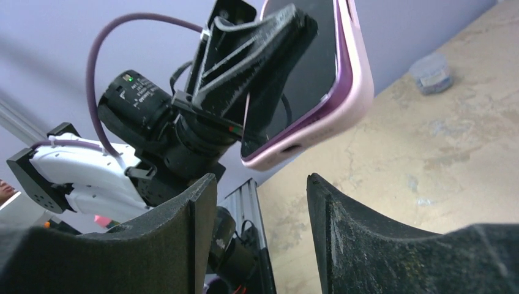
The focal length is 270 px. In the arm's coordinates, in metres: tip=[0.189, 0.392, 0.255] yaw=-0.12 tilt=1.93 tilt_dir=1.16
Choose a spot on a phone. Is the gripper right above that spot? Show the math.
Phone: at (325, 94)
Going straight down, the gripper lands: below the image
Error right in the image ~ 0.053 m
Error up in the image ~ -0.038 m, after correcting for the viewing angle (in raw pixels, the point is above the landing spot)
Image right, in the arm's axes = (cos(yaw), sin(yaw)) = (cos(-0.12), sin(-0.12)) = (0.993, -0.120)
Image up, in the arm's axes = (-sin(yaw), cos(yaw)) = (0.120, 0.993)
Move = error right * image right + error up * image up = 0.053 * (0.993, -0.120) + (-0.038) * (0.120, 0.993) = (0.048, -0.044) m
Target = tip + move = (0.189, 0.392) + (0.048, -0.044) = (0.237, 0.348) m
Length of the move = sqrt(0.048**2 + (-0.044)**2) = 0.065 m
Lined up (within 0.02 m)? 0.065 >= 0.02, so no
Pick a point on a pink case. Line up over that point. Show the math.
Pink case: at (332, 125)
Going straight down, the gripper lands: below the image
Error right in the image ~ 0.049 m
Error up in the image ~ -0.040 m, after correcting for the viewing angle (in raw pixels, the point is above the landing spot)
Image right, in the arm's axes = (cos(yaw), sin(yaw)) = (cos(-0.12), sin(-0.12)) = (0.993, -0.120)
Image up, in the arm's axes = (-sin(yaw), cos(yaw)) = (0.120, 0.993)
Move = error right * image right + error up * image up = 0.049 * (0.993, -0.120) + (-0.040) * (0.120, 0.993) = (0.044, -0.046) m
Target = tip + move = (0.189, 0.392) + (0.044, -0.046) = (0.233, 0.346) m
Length of the move = sqrt(0.044**2 + (-0.046)**2) = 0.064 m
Lined up before the move (within 0.02 m)? 0.064 >= 0.02, so no
